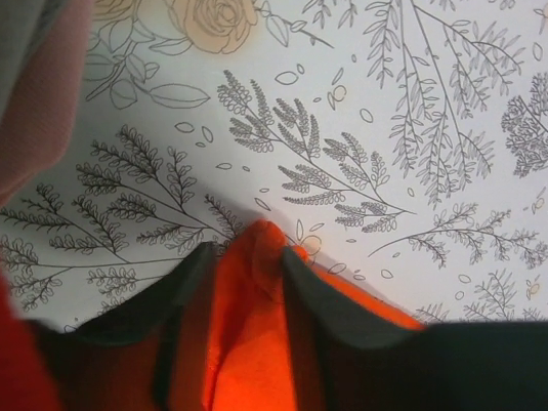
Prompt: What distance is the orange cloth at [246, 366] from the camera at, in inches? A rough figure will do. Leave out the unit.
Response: 7

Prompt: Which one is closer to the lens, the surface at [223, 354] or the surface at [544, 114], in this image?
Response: surface at [223, 354]

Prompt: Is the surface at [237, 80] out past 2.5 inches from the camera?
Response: yes

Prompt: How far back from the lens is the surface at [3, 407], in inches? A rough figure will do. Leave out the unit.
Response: 1

